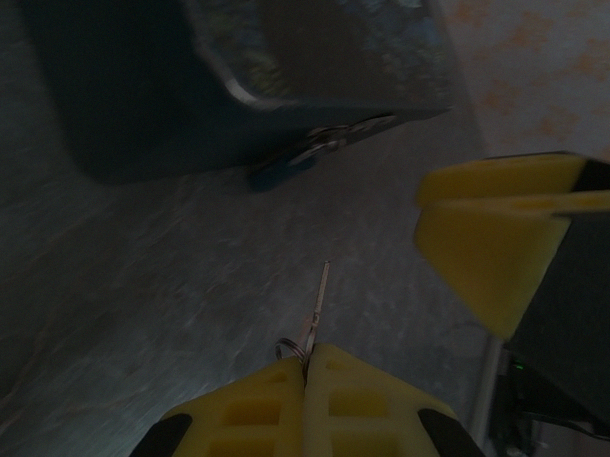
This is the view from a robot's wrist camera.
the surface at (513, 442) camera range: 39.6 cm
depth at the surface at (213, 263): 15.3 cm
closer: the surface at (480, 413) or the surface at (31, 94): the surface at (31, 94)
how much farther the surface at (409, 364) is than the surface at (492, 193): 11.8 cm
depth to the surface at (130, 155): 10.4 cm
